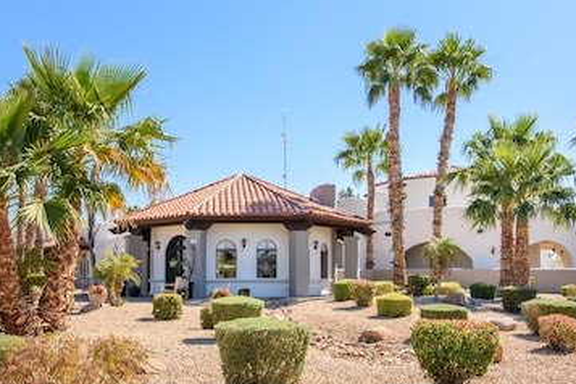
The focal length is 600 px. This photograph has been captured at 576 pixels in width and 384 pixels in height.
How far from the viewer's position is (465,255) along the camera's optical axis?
4121cm

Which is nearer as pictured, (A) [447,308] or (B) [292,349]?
(B) [292,349]

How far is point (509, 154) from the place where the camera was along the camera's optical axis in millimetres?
23312

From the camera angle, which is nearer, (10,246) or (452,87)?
(10,246)

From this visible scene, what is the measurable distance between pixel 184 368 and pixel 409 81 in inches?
797

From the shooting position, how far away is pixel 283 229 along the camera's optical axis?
24857 millimetres

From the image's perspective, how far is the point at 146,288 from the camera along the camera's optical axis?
26.1 m

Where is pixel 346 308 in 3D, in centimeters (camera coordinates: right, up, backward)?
(189, -386, -1995)

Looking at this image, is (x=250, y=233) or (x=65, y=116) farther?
(x=250, y=233)

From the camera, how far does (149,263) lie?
26.3m

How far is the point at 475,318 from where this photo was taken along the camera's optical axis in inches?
689

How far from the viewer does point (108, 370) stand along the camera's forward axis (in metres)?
5.44

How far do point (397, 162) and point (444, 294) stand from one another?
20.4 feet

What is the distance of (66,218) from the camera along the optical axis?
1060cm

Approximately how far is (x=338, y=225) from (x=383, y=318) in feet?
30.1

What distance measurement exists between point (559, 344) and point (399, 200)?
14.4m

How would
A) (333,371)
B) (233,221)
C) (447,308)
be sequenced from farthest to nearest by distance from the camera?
(233,221) > (447,308) > (333,371)

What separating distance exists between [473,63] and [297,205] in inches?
419

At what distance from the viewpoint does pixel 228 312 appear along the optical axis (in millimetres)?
13183

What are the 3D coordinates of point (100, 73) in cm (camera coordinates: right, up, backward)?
(-393, 248, -1221)

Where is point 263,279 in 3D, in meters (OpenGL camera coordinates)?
(-1.03, -3.62, -24.61)

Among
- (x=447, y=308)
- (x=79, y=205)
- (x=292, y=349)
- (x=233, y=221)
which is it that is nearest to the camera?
(x=292, y=349)

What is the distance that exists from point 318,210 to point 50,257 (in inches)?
568
